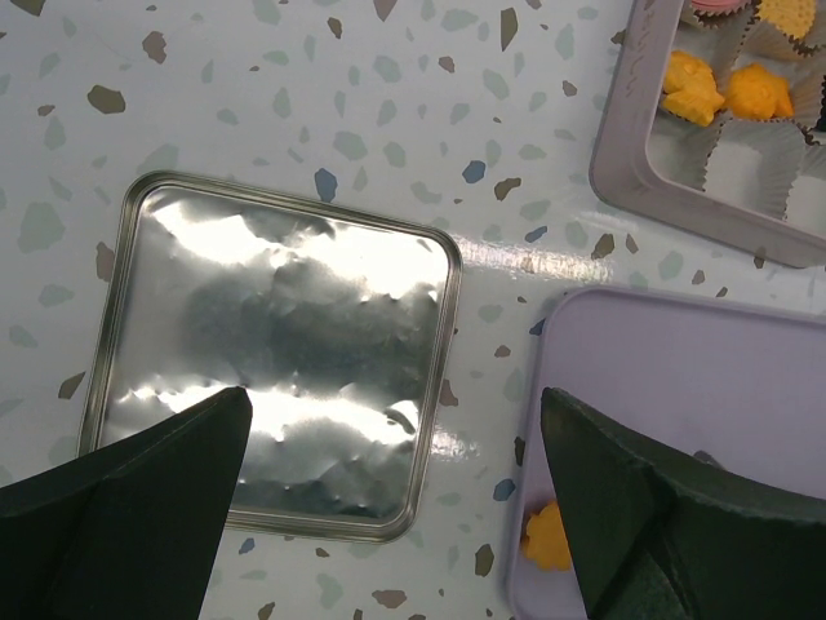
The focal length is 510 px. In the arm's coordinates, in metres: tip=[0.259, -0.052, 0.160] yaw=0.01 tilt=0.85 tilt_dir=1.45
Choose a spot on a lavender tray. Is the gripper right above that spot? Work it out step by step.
Lavender tray: at (715, 377)
Going straight down, the gripper lands at: (365, 355)
Offset right in the image ≈ 0.232 m
Offset up in the image ≈ -0.017 m
Image right, in the arm's axes = (cos(yaw), sin(yaw)) = (cos(0.01), sin(0.01)) = (1.000, 0.010)
Image up, in the arm's axes = (-sin(yaw), cos(yaw)) = (-0.010, 1.000)
Move = offset right · image right + offset up · image up = 0.232 · (1.000, 0.010) + (-0.017) · (-0.010, 1.000) = (0.232, -0.015) m
New position = tip + move = (0.259, -0.052) + (0.232, -0.015) = (0.491, -0.067) m
Distance to move = √(0.232² + (-0.015)²) = 0.232 m
Lined up (within 0.02 m)? 0.232 ≥ 0.02, so no
